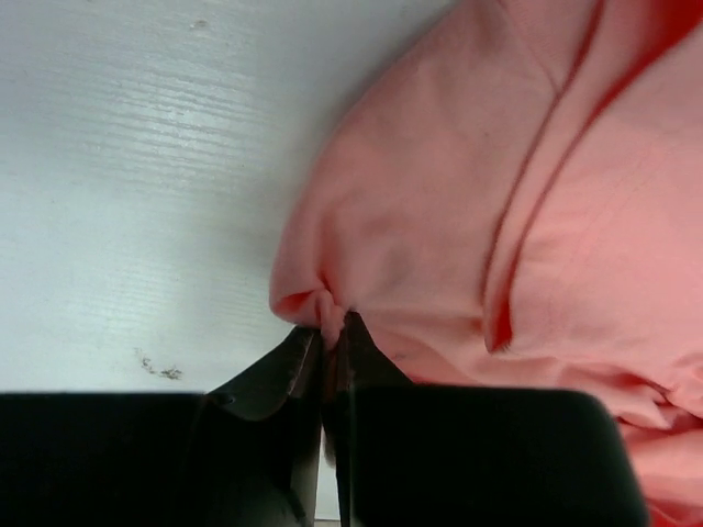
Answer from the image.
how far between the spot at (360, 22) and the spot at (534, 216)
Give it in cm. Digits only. 7.6
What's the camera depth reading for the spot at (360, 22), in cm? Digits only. 9.8
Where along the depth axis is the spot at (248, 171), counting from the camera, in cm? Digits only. 12.1
